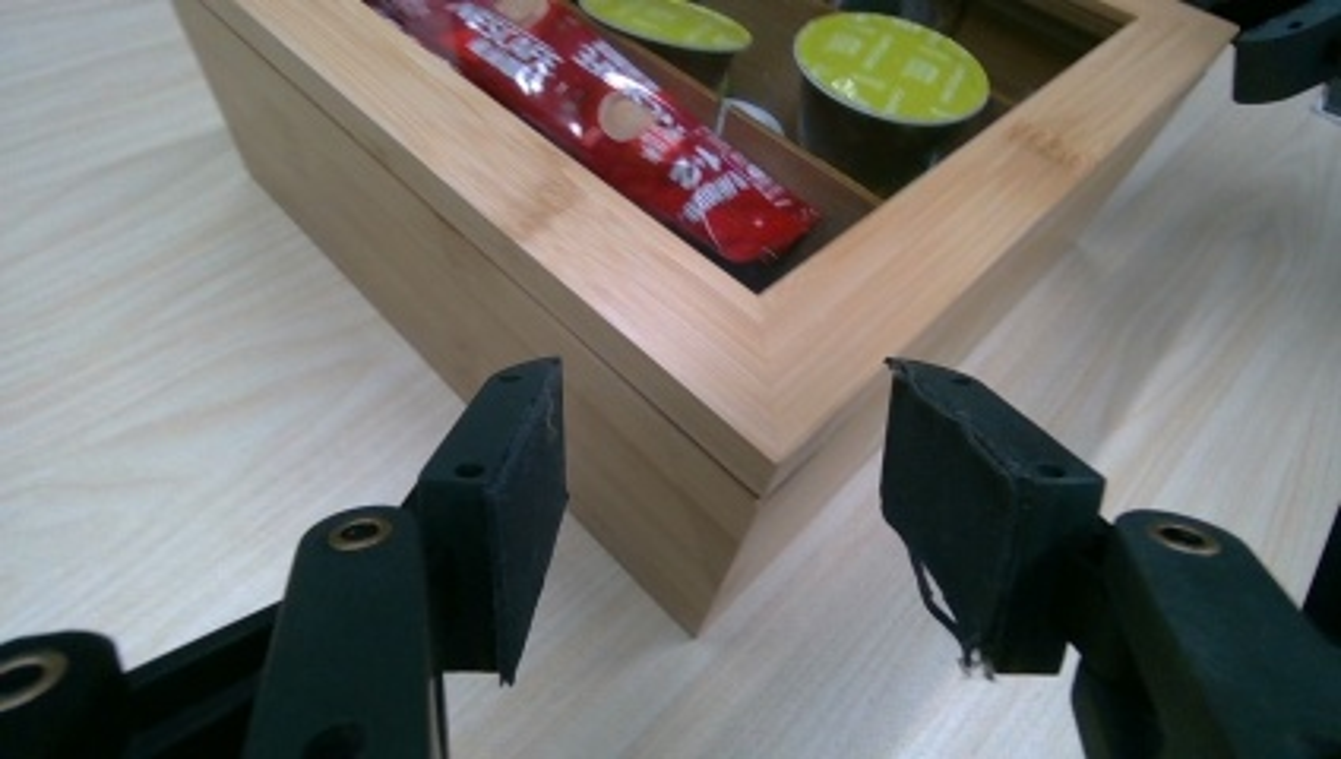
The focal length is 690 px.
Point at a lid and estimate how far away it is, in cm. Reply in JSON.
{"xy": [877, 61], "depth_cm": 18.2}
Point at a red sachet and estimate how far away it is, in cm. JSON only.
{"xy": [520, 45], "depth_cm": 17.3}
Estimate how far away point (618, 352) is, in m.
0.117
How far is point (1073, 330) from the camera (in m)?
0.247
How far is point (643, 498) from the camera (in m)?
0.143
